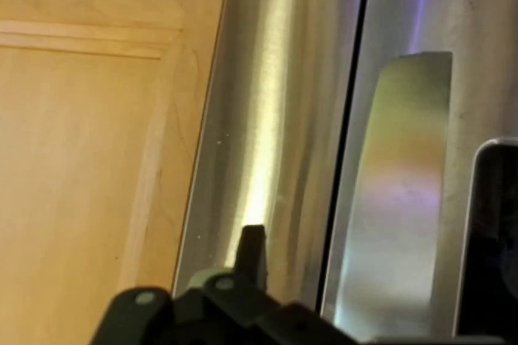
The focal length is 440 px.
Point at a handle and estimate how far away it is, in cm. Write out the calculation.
Position in the image: (398, 192)
Opposite edges: (353, 191), (441, 199)
Size in the image = √((441 - 353)² + (199 - 191)²) = 88 px
Physical size ≈ 3.6 cm
Depth = focal length · physical size / size in the image = 440 · 3.6 / 88 = 18.0 cm
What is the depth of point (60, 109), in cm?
35.1
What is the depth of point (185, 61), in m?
0.322
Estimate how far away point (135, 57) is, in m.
0.339
